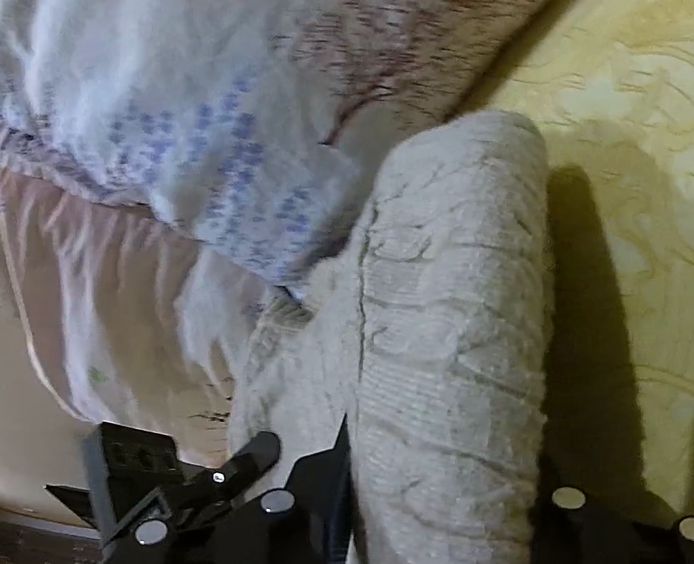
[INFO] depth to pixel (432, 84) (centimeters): 19.5
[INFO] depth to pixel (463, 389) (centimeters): 7.9
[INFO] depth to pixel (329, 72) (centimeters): 18.2
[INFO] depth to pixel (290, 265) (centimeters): 28.7
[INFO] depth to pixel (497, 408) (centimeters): 7.6
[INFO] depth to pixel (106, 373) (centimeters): 37.1
